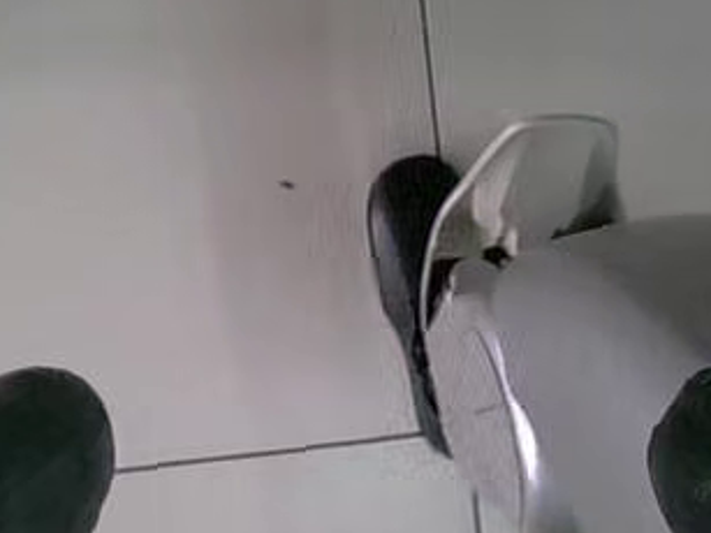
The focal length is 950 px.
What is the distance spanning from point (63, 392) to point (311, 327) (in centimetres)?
50.4

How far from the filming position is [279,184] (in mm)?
592

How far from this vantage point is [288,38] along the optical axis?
58.6 cm

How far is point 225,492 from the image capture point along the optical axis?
64.1 cm

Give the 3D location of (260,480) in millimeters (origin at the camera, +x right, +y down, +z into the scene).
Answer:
(-66, 149, 640)

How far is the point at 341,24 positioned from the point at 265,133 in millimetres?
79

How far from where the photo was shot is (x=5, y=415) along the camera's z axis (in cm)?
8.3

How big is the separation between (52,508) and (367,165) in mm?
513

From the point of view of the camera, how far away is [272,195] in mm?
592

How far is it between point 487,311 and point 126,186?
31.6 cm

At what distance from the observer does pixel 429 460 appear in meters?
0.638

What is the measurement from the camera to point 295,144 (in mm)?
590

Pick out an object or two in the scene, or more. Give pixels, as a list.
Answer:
- tiled floor (147, 91)

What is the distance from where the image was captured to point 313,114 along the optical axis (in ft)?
1.930

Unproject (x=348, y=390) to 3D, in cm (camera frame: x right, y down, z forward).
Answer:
(-0.4, 8.0, 59.8)

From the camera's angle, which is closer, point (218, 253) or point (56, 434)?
point (56, 434)

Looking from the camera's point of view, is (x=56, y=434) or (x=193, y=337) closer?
(x=56, y=434)

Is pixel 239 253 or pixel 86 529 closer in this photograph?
pixel 86 529
